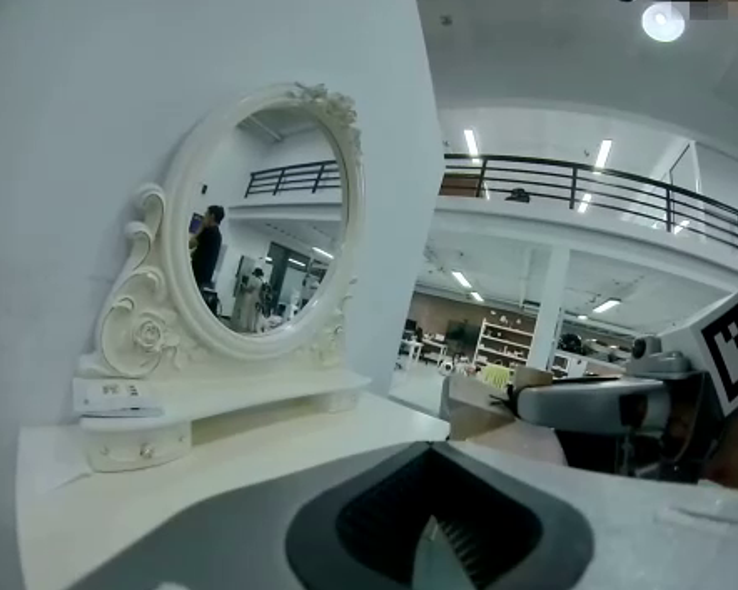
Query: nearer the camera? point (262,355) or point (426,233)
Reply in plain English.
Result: Looking at point (262,355) and point (426,233), the camera sits closer to point (262,355).
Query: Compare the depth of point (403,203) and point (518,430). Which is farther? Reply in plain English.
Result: From the camera's viewpoint, the farther of point (403,203) and point (518,430) is point (403,203).
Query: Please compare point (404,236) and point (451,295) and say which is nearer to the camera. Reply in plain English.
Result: Of point (404,236) and point (451,295), the shallower in depth is point (404,236).
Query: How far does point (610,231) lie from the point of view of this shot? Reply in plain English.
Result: The distance between the camera and point (610,231) comes out to 203.7 cm.
